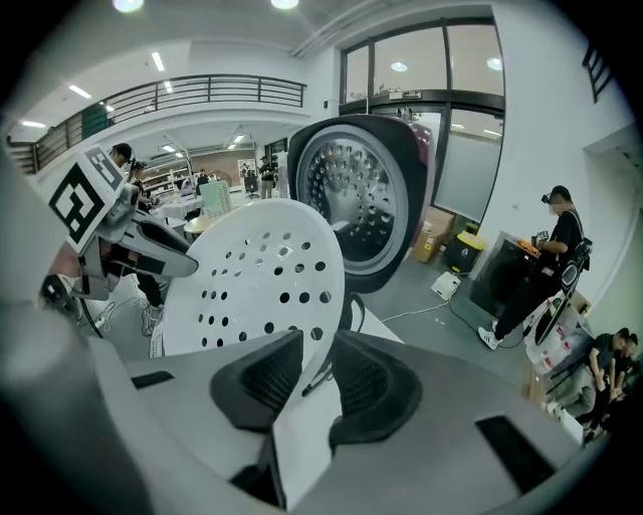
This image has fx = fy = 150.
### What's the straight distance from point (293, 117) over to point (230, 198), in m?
3.711 m

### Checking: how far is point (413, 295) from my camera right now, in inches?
58.4 in

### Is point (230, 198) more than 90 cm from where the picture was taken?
yes

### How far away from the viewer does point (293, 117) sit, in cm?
318.9 cm

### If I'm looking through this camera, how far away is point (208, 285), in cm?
16.3 cm

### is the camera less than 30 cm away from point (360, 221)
yes

